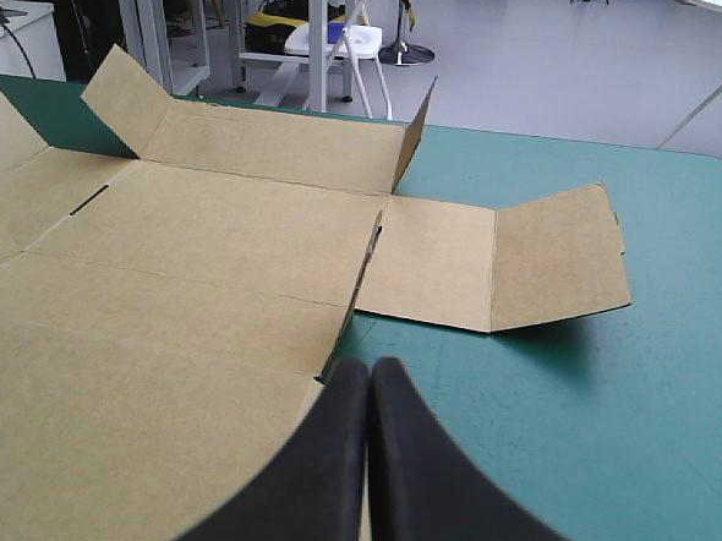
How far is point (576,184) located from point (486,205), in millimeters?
approx. 122 millimeters
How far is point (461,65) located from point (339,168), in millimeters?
approx. 2880 millimeters
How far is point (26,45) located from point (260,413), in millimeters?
approx. 1693 millimeters
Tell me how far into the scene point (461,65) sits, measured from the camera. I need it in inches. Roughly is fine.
approx. 129 inches
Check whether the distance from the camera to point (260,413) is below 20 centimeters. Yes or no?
no
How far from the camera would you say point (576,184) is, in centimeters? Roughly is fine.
approx. 65 centimeters
